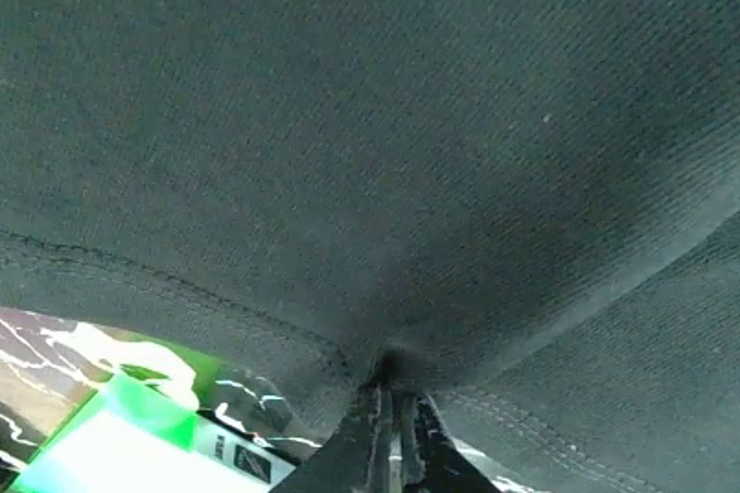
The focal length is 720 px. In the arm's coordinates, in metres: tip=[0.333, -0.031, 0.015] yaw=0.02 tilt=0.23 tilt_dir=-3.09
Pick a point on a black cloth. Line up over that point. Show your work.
Black cloth: pixel (621, 146)
Going straight down, the gripper lands at: (406, 385)
Offset right in the image ≈ 0.028 m
Offset up in the image ≈ 0.070 m
Image right, in the arm's axes = (cos(yaw), sin(yaw)) = (cos(0.02), sin(0.02)) = (1.000, 0.020)
Image up, in the arm's axes = (-sin(yaw), cos(yaw)) = (-0.020, 1.000)
Move = offset right × image right + offset up × image up = 0.028 × (1.000, 0.020) + 0.070 × (-0.020, 1.000) = (0.027, 0.071) m
Target = tip + move = (0.333, -0.031) + (0.027, 0.071) = (0.360, 0.040) m
Distance to move = √(0.027² + 0.071²) = 0.076 m
Lined up before the move (within 0.02 m)? 0.076 ≥ 0.02, so no
